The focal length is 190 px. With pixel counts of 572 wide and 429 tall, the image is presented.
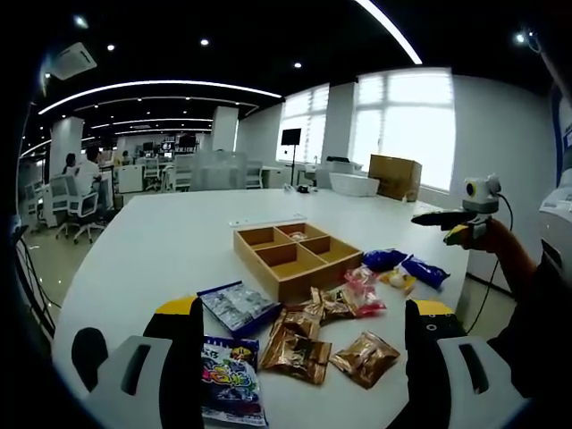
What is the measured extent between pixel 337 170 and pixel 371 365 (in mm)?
2659

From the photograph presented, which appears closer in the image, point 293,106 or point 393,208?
point 393,208

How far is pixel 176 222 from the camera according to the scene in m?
0.51

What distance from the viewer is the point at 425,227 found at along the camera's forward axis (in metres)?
0.78

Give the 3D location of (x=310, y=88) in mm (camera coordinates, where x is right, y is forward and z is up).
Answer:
(216, 3530, 2822)

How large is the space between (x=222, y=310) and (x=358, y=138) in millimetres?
3193

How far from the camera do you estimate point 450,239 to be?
20.9cm

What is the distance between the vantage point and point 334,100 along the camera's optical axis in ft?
10.05

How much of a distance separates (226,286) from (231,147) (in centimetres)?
590.7

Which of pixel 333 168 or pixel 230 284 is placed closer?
pixel 230 284

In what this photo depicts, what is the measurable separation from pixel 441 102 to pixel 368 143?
1392mm

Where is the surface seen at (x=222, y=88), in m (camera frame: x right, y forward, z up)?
(-2.086, 3.890, 3.375)

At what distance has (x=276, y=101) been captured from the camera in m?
4.52

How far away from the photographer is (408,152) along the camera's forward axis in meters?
2.22

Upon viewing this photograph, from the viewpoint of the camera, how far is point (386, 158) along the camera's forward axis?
5.403ft

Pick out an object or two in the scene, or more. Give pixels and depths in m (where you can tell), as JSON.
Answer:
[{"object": "white table", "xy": [170, 250], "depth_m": 0.355}, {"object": "wooden tray", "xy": [295, 255], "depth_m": 0.393}, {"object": "blue QQ candy bag", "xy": [228, 380]}, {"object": "clear-blue packet", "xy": [237, 306]}]

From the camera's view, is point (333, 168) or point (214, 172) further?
point (333, 168)

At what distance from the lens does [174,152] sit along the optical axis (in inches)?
194.21
